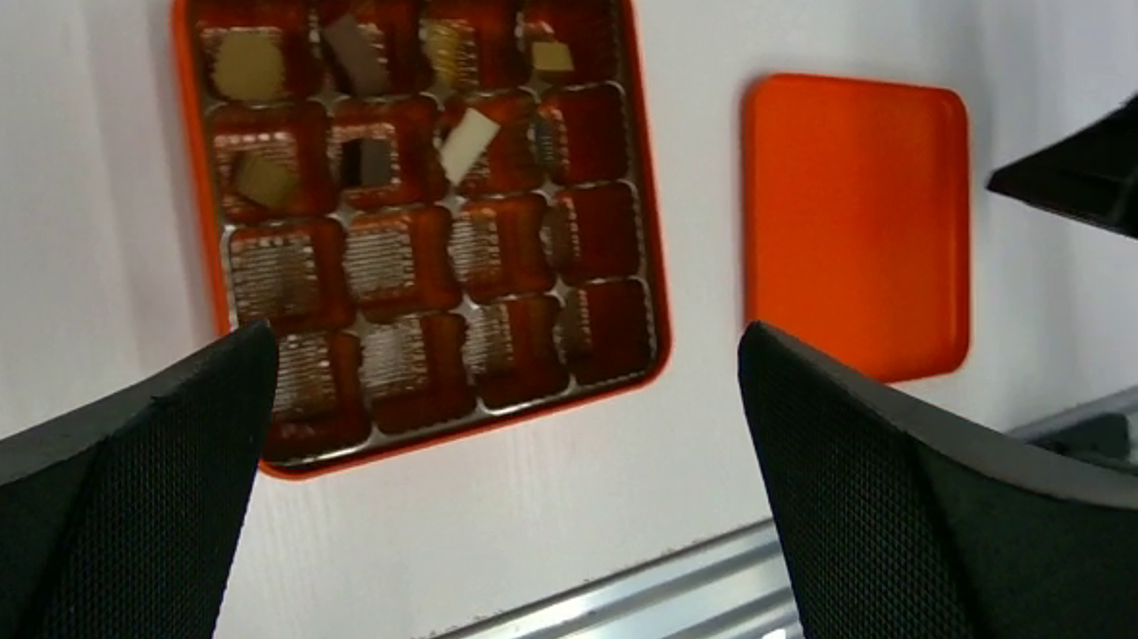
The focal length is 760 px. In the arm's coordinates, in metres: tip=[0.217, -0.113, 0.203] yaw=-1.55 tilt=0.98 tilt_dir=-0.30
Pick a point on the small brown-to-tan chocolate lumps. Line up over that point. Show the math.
Small brown-to-tan chocolate lumps: at (470, 143)
Spot straight below the gripper: (326, 303)
Offset right in the image: about 0.058 m
Offset up in the image: about 0.068 m
Image right, in the arm's axes = (cos(yaw), sin(yaw)) = (cos(-1.55), sin(-1.55)) = (0.021, -1.000)
Image up, in the arm's axes = (-sin(yaw), cos(yaw)) = (1.000, 0.021)
Move = offset right * image right + offset up * image up = 0.058 * (0.021, -1.000) + 0.068 * (1.000, 0.021) = (0.069, -0.057) m
New position = tip + move = (0.217, -0.113) + (0.069, -0.057) = (0.286, -0.170) m
Length of the move = sqrt(0.069^2 + (-0.057)^2) = 0.089 m
Lined up to begin with (within 0.02 m)? 0.089 >= 0.02, so no
